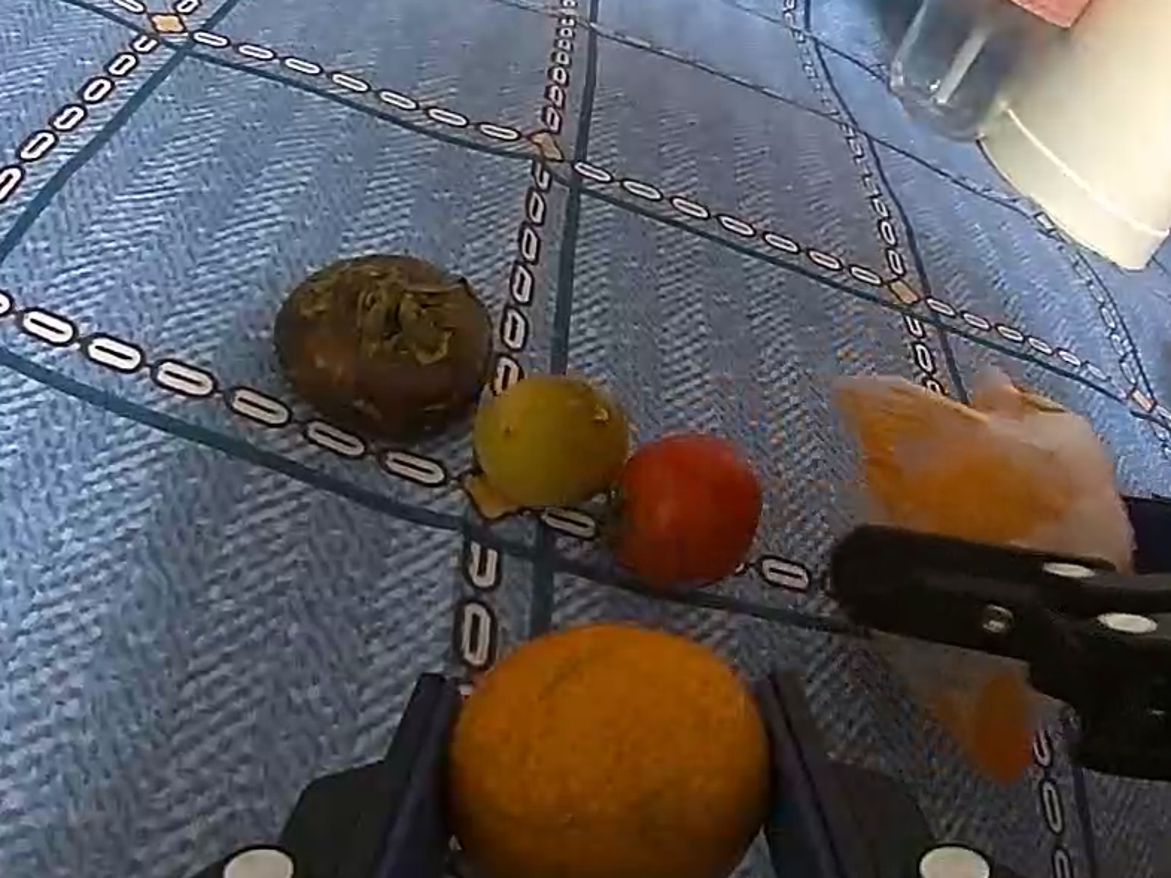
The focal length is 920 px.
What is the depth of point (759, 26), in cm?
43.8
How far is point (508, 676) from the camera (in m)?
0.102
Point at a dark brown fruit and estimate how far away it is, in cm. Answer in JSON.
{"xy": [383, 365], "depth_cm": 16.0}
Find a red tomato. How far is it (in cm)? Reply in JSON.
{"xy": [687, 506], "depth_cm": 15.8}
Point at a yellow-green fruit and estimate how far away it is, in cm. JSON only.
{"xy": [547, 441], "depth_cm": 16.1}
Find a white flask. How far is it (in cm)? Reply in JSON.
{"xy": [1161, 58], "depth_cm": 37.5}
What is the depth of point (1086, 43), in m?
0.401
